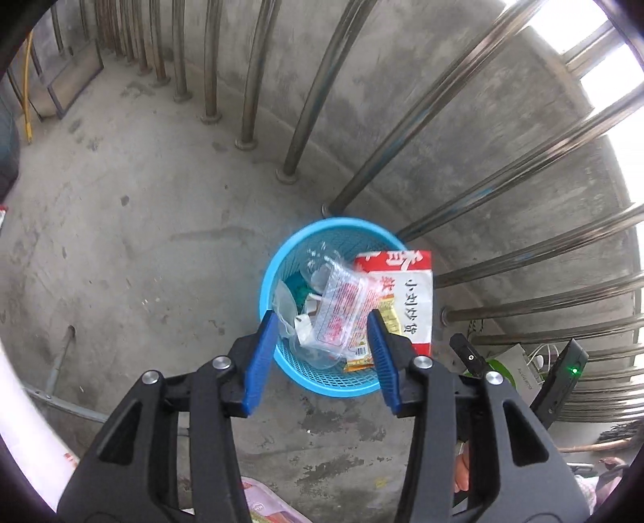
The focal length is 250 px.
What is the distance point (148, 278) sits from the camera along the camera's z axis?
0.434m

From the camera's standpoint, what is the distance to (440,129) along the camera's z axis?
1.214 feet

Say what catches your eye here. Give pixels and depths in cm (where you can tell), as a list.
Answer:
- clear red-printed wrapper [342,310]
- blue mesh basket [282,258]
- large red-and-white bag [411,298]: 35.5 cm

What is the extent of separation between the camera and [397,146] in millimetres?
330

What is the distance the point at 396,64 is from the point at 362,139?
20.7cm

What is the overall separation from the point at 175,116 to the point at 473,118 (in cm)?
73.0

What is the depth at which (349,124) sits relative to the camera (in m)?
0.493

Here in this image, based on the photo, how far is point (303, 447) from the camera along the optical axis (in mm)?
445

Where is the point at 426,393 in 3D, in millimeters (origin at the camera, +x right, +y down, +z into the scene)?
(31, 41, 61)

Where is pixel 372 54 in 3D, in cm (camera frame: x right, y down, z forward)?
(8.8, -36.1, 32.3)

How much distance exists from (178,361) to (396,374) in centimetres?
50.6

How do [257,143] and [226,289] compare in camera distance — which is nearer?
[226,289]

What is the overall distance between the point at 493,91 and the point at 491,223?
11.42 inches

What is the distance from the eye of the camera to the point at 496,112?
0.894 ft

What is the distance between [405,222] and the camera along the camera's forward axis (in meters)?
0.624

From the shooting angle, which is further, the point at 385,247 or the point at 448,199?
the point at 448,199

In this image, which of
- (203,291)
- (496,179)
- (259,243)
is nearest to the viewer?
(496,179)

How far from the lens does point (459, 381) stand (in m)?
0.068
